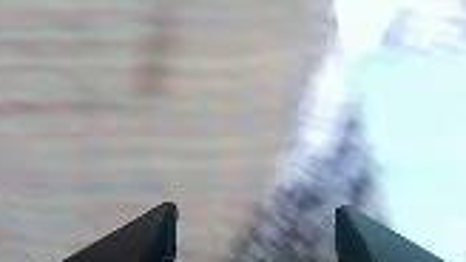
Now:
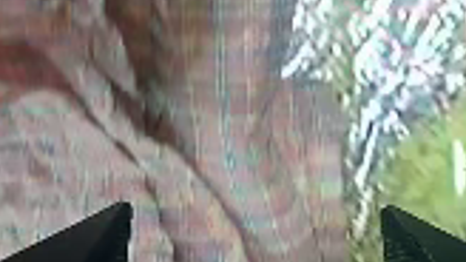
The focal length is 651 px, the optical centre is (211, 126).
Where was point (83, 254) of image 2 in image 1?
on the gripper
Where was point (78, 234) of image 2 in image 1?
on the gripper
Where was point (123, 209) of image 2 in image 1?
on the gripper
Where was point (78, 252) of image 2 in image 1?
on the gripper
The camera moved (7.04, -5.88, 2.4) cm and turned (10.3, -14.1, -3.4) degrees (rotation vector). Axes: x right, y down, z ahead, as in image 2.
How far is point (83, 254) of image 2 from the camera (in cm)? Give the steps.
In image 1: it moves with the camera, so can't triangulate
Depth by eye: about 13.4 cm
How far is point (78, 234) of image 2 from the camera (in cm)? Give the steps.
In image 1: it moves with the camera, so can't triangulate
Depth by eye: about 14.3 cm
